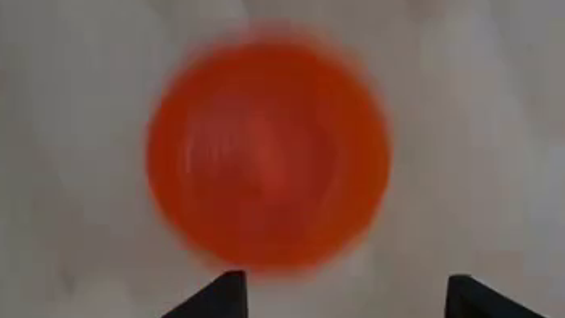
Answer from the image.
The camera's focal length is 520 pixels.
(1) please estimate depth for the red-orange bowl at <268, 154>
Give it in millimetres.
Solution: 295 millimetres
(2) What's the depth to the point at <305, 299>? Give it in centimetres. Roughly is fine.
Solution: 30 centimetres
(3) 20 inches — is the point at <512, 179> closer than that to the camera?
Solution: yep
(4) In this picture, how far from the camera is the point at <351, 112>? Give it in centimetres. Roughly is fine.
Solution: 30 centimetres
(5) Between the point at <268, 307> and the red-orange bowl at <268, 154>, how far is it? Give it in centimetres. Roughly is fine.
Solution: 9 centimetres
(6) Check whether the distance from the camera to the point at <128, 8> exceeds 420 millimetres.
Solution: nope
